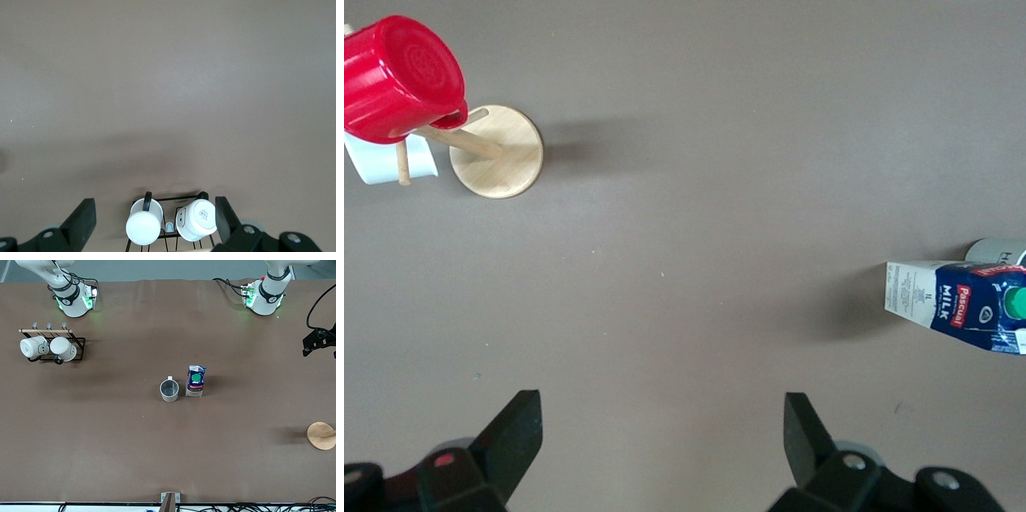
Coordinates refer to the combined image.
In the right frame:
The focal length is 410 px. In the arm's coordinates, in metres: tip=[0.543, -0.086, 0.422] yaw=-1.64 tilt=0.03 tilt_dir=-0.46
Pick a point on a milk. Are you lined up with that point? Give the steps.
Milk: at (957, 304)
Where the gripper would land: (678, 285)
Gap right in the picture: about 0.309 m
Gap up in the picture: about -0.012 m
Picture right, in the arm's axes = (cos(yaw), sin(yaw)) = (cos(-1.64), sin(-1.64)) = (-0.069, -0.998)
Picture up, in the arm's axes = (-sin(yaw), cos(yaw)) = (0.998, -0.069)
Move = gap right * picture right + gap up * picture up = 0.309 * (-0.069, -0.998) + (-0.012) * (0.998, -0.069) = (-0.033, -0.308) m
New position = tip + move = (0.543, -0.086) + (-0.033, -0.308) = (0.510, -0.394) m
Length of the move = sqrt((-0.033)^2 + (-0.308)^2) = 0.310 m
Lined up (within 0.02 m)? 0.310 >= 0.02, so no
